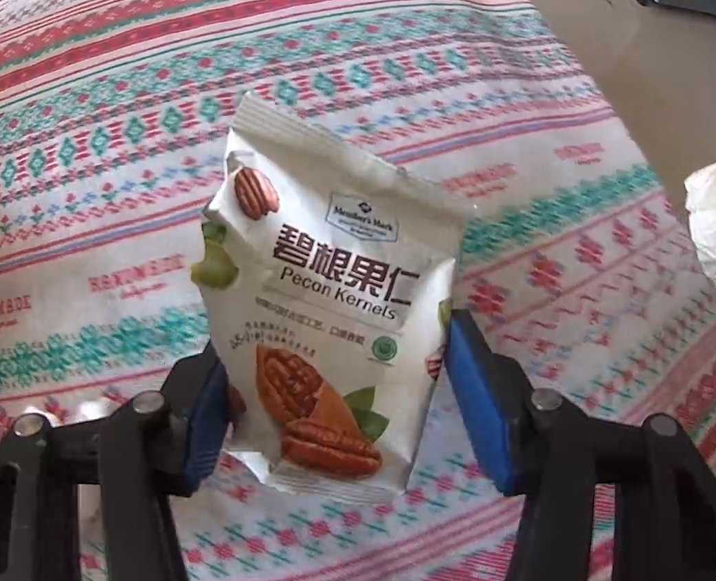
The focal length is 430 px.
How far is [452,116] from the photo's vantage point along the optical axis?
0.176 meters

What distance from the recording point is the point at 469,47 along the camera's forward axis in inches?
7.50

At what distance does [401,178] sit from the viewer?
11.4 centimetres

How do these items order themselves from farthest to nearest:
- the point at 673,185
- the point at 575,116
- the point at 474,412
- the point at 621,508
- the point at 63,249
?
the point at 673,185, the point at 575,116, the point at 63,249, the point at 474,412, the point at 621,508

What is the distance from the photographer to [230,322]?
0.104 metres

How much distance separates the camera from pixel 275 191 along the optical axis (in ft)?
0.338

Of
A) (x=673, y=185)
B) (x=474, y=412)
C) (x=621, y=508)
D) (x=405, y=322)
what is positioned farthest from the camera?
(x=673, y=185)

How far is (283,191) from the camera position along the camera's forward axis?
0.339 feet

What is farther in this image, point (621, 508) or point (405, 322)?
point (405, 322)

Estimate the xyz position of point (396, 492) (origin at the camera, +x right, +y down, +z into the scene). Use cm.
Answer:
(1.1, 5.6, 10.7)

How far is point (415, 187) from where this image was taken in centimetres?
11.6

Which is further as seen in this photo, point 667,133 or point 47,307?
point 667,133

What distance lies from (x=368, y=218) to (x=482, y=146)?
9.3cm

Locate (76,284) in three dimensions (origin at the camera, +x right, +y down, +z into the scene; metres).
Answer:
(-0.107, 0.002, 0.137)

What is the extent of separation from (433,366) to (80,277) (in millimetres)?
130

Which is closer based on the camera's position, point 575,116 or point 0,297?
point 0,297

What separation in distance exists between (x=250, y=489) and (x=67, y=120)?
0.177 meters

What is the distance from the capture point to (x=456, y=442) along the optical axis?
13.8 centimetres

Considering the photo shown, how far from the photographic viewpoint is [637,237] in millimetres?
176

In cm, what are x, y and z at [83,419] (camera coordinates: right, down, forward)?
(-9.6, 5.1, 12.4)

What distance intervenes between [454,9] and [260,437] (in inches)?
9.27

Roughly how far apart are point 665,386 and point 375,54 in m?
0.212

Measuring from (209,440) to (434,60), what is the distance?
190 millimetres
